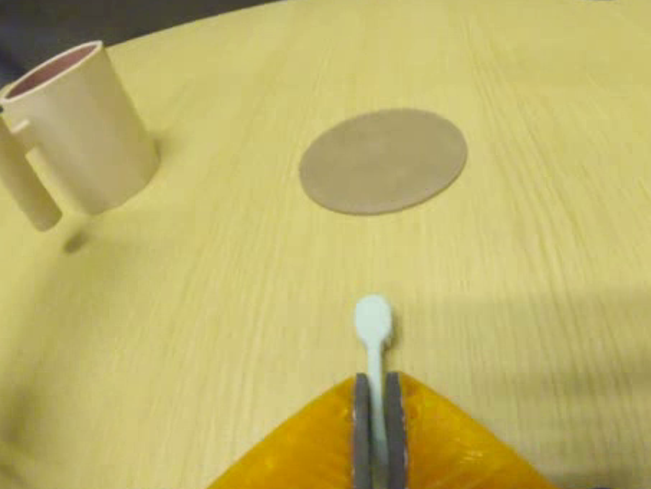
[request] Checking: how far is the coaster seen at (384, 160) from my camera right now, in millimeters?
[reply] 227 millimeters
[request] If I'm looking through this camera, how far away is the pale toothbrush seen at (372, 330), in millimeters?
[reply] 149 millimeters
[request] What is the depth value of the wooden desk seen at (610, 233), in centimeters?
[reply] 15.9 centimeters
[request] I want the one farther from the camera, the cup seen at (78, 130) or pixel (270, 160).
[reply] pixel (270, 160)
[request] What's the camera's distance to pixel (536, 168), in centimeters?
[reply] 19.7 centimeters
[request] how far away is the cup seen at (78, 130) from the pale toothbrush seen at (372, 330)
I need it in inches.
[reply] 7.2 inches
